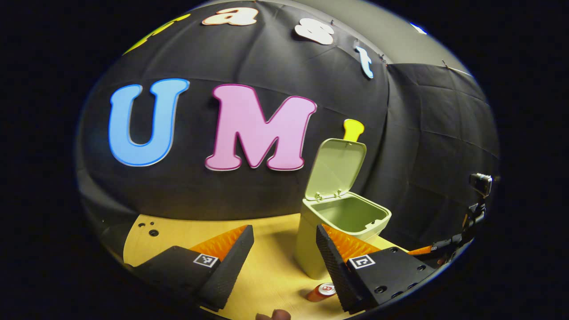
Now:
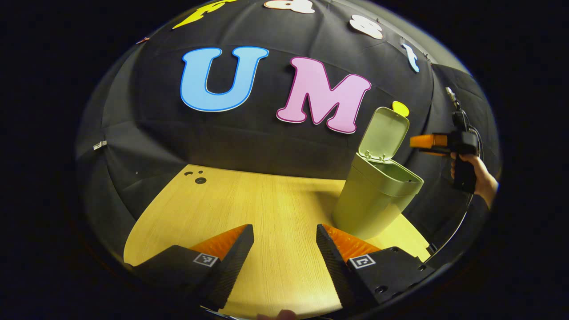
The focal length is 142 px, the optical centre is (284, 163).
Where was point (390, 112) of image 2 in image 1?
[341, 143]
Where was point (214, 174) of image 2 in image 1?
[165, 226]
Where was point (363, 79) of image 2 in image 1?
[307, 101]
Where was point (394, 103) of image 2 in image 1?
[346, 122]
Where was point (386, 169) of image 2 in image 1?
[344, 205]
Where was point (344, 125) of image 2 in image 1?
[288, 161]
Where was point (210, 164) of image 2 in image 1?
[159, 214]
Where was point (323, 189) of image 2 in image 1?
[281, 229]
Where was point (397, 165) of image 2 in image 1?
[356, 197]
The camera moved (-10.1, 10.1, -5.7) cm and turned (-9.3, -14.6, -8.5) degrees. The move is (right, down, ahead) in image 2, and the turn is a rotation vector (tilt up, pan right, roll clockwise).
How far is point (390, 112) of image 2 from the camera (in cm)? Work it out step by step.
Same point in image 1: (341, 143)
Lens distortion: too large to triangulate
Estimated depth ≈ 33.9 cm
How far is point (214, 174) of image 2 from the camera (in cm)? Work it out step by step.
Same point in image 1: (165, 226)
Lens distortion: too large to triangulate
Estimated depth ≈ 60.3 cm
